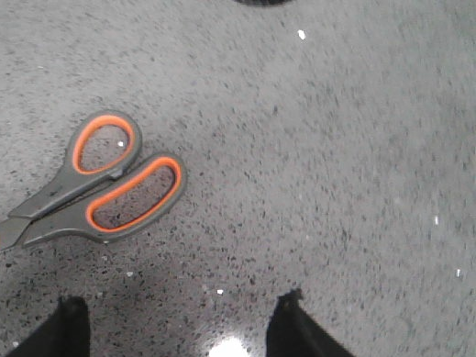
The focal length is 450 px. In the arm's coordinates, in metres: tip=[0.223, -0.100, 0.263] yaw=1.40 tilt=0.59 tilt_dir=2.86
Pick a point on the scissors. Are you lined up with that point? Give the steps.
Scissors: pixel (86, 196)
Going straight down, the gripper lands at: (152, 316)
Gap right in the picture ~ -0.045 m
Gap up in the picture ~ 0.070 m
Picture right, in the arm's axes = (cos(yaw), sin(yaw)) = (cos(1.40), sin(1.40)) = (0.170, 0.985)
Picture up, in the arm's axes = (-sin(yaw), cos(yaw)) = (-0.985, 0.170)
Move = gap right * picture right + gap up * picture up = -0.045 * (0.170, 0.985) + 0.070 * (-0.985, 0.170) = (-0.077, -0.032) m
New position = tip + move = (0.223, -0.100) + (-0.077, -0.032) = (0.146, -0.132) m
Distance to move = sqrt((-0.077)**2 + (-0.032)**2) = 0.083 m
Lined up (within 0.02 m)? 0.083 >= 0.02, so no
